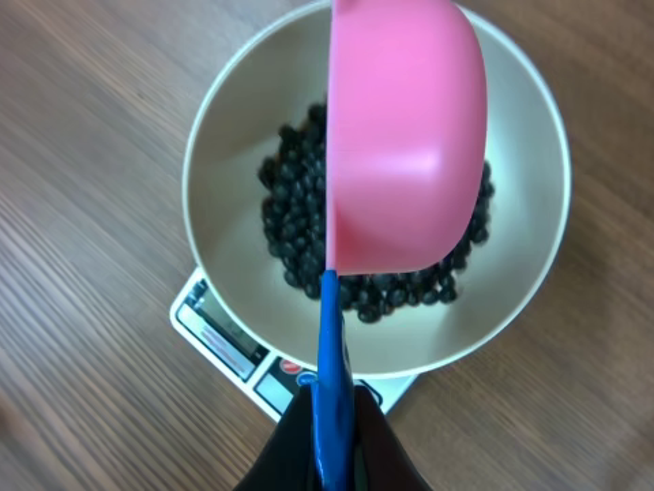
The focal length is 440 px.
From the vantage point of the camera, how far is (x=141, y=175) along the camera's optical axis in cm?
33.0

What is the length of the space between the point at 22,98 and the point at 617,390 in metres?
0.475

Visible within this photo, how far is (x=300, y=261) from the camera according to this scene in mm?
248

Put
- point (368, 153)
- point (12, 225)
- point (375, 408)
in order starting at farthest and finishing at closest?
point (12, 225) > point (368, 153) > point (375, 408)

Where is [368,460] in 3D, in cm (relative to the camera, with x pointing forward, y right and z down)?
(6.2, 0.6, 3.0)

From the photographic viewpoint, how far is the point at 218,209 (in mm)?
225

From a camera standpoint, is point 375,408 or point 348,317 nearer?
point 375,408

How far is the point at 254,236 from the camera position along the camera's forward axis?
0.808ft

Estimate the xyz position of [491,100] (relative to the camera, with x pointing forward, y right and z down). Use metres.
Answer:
(0.205, 0.077, -0.068)

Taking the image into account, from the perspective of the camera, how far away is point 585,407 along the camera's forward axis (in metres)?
0.261

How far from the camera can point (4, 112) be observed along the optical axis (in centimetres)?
35.9

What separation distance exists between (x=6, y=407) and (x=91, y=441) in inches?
3.20

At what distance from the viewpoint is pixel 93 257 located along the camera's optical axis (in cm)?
33.7

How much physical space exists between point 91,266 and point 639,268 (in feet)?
1.224

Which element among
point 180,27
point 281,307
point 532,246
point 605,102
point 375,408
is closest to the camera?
point 375,408

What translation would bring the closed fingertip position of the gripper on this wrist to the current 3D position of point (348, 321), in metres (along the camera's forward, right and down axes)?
(0.143, 0.010, 0.006)

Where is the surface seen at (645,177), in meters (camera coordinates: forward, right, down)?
(0.258, 0.190, -0.040)

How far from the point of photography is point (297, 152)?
24.8 cm

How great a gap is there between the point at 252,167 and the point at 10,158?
24.1 centimetres

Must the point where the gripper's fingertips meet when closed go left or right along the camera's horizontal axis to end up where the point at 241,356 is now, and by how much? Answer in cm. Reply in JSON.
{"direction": "left", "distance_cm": 5.7}

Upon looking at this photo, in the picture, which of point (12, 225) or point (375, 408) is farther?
point (12, 225)

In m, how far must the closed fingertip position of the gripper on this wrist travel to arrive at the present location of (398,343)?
0.122

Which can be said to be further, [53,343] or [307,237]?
[53,343]

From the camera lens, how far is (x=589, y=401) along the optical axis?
260 millimetres

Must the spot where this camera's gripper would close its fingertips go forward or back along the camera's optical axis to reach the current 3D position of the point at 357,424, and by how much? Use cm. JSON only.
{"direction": "back", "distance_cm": 2.2}

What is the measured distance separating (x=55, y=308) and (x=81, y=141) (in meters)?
0.131
